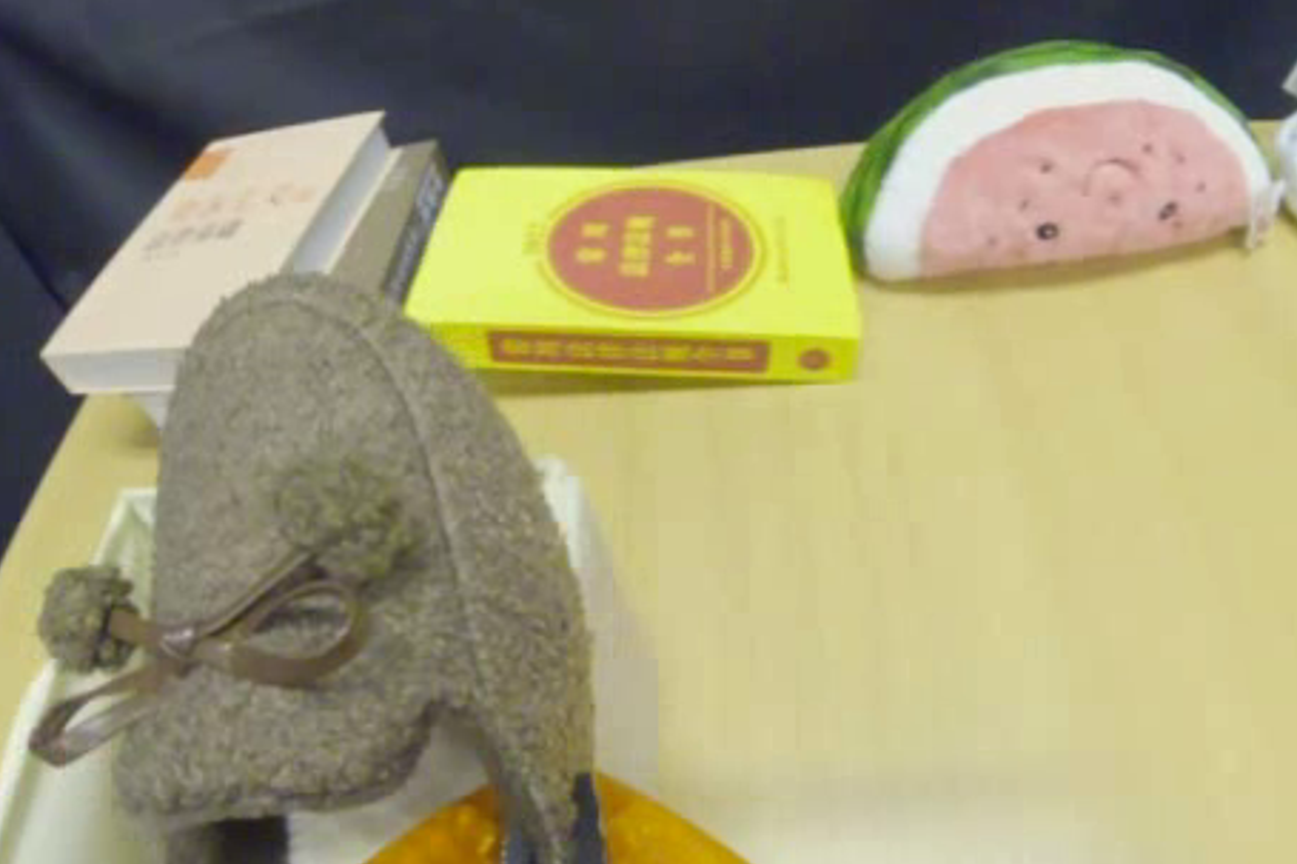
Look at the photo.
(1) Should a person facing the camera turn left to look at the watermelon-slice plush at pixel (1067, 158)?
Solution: yes
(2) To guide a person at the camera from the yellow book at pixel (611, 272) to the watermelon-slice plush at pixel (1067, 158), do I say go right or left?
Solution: right
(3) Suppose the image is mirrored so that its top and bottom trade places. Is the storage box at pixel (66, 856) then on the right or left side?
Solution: left
